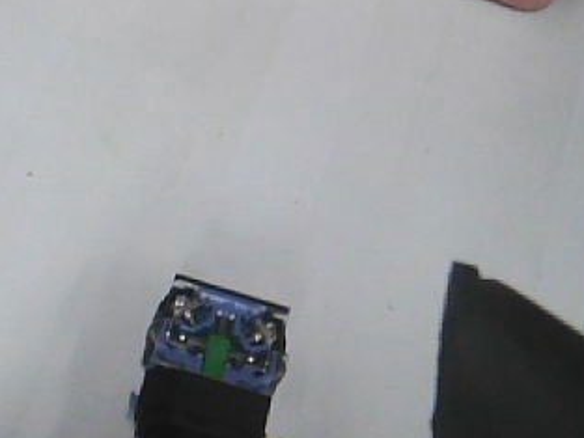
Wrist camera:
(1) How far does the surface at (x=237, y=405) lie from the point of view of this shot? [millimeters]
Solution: 234 mm
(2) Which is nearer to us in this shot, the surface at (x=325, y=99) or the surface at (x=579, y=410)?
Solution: The surface at (x=579, y=410)
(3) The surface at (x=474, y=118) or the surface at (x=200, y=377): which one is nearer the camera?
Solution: The surface at (x=200, y=377)
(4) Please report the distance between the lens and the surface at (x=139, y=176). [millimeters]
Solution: 293 mm
